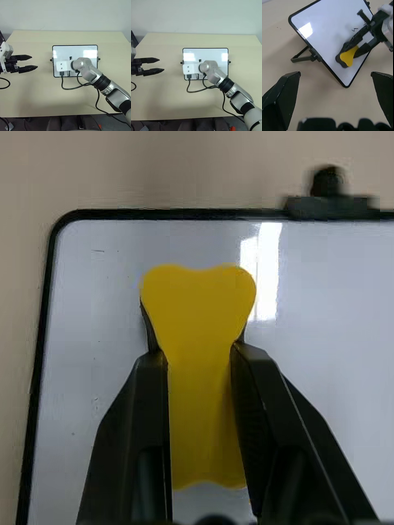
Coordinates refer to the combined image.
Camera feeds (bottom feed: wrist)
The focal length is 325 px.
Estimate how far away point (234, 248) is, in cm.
11.4
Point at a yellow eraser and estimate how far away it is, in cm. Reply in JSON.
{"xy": [196, 319], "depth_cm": 9.6}
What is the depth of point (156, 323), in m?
0.097
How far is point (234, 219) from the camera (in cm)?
11.5
